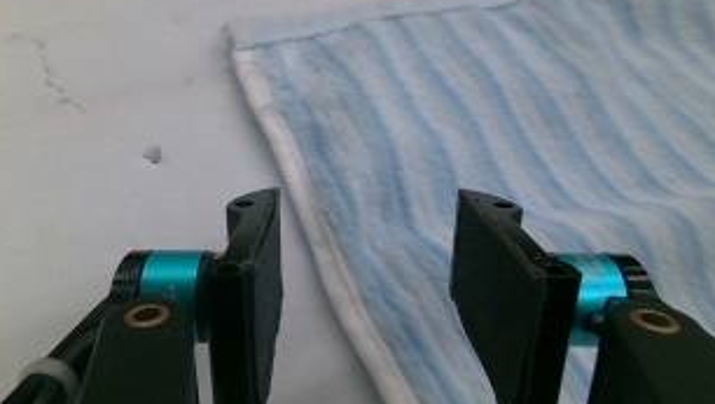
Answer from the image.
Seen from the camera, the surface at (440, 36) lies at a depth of 21.0 centimeters.
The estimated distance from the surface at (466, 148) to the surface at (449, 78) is 3.4 centimeters.
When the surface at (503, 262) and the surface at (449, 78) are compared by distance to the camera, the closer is the surface at (503, 262).
